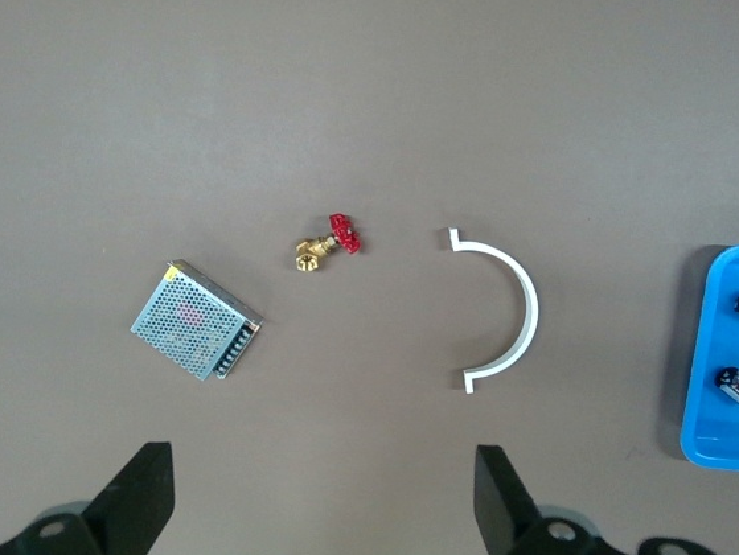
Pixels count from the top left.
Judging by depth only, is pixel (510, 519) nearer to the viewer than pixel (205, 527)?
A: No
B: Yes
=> B: Yes
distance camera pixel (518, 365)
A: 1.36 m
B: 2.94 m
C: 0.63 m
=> C: 0.63 m
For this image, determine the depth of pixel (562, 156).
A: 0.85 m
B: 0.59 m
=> B: 0.59 m
